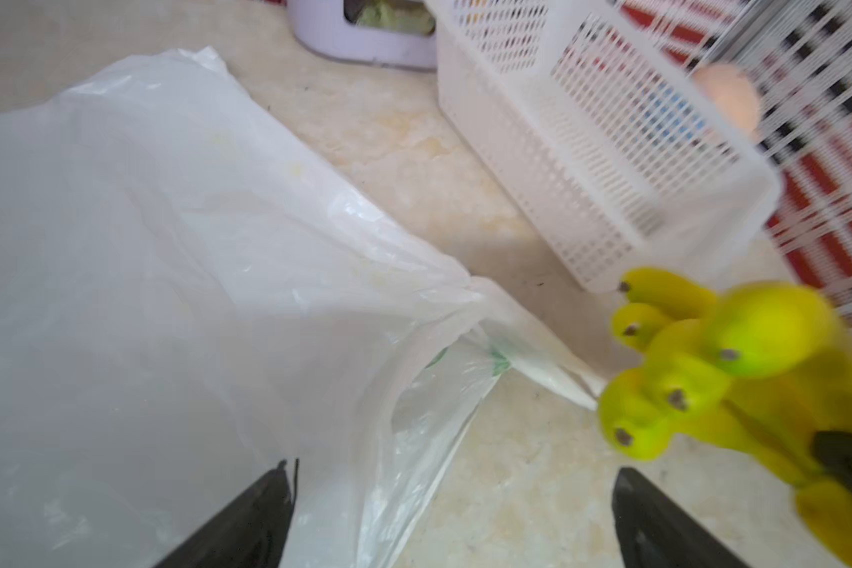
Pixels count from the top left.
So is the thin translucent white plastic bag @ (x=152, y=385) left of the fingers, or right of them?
left
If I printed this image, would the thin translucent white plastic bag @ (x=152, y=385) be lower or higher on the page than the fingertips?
higher
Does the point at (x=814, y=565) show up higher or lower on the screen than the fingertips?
lower
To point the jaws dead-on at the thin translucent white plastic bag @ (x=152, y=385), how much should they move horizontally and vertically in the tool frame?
left by 19 centimetres, down by 6 centimetres
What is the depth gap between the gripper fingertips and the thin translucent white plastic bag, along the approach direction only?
11 centimetres
